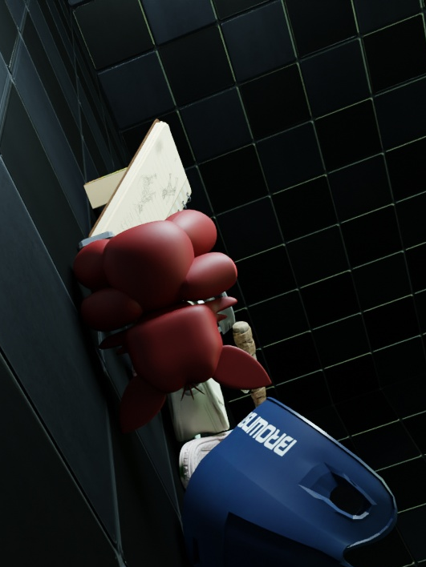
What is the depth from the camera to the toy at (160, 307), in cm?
73.6
